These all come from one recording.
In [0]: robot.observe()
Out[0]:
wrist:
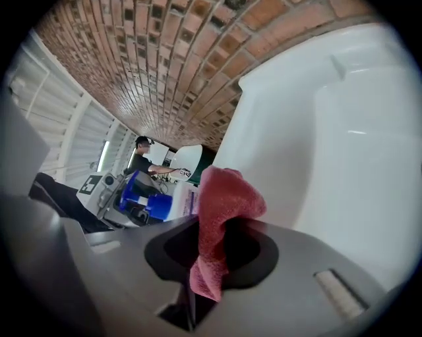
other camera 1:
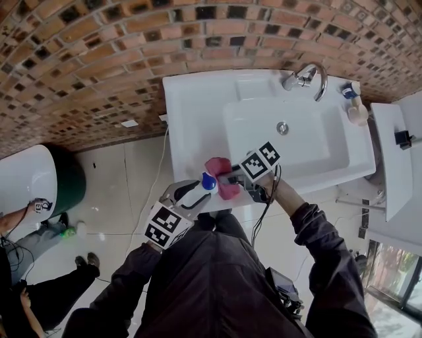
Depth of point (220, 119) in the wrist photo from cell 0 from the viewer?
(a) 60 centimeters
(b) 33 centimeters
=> (a) 60 centimeters
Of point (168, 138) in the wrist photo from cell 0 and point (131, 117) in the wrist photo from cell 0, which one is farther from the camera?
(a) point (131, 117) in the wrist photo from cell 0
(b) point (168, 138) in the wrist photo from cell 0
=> (b) point (168, 138) in the wrist photo from cell 0
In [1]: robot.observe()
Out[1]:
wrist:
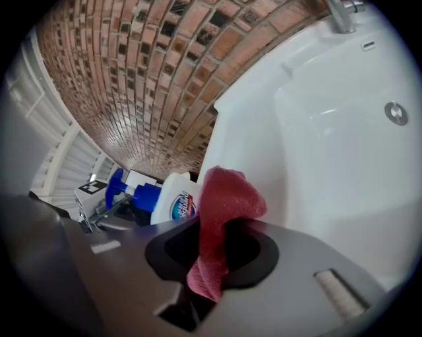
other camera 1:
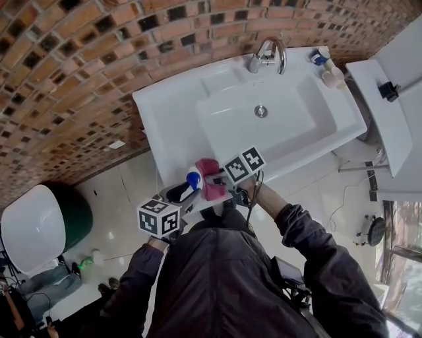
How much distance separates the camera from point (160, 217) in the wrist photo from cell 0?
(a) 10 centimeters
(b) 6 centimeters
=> (a) 10 centimeters
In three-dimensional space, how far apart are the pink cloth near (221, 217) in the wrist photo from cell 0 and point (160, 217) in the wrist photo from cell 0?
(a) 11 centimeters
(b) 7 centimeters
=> (b) 7 centimeters
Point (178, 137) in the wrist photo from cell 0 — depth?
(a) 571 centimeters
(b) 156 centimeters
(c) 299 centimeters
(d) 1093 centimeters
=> (b) 156 centimeters
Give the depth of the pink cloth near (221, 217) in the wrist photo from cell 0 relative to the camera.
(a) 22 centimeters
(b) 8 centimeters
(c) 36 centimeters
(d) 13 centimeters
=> (b) 8 centimeters
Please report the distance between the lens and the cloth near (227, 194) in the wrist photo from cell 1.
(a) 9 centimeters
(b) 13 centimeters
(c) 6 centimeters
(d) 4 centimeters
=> (a) 9 centimeters
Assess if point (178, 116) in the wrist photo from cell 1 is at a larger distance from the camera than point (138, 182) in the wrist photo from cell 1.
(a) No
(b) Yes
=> (a) No
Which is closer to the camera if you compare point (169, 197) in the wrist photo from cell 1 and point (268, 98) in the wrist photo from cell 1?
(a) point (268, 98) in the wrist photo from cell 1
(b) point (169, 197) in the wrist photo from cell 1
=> (b) point (169, 197) in the wrist photo from cell 1
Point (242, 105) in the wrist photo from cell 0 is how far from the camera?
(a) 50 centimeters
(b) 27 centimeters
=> (b) 27 centimeters
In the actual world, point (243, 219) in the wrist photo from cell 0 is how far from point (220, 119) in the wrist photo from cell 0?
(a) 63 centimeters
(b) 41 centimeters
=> (a) 63 centimeters
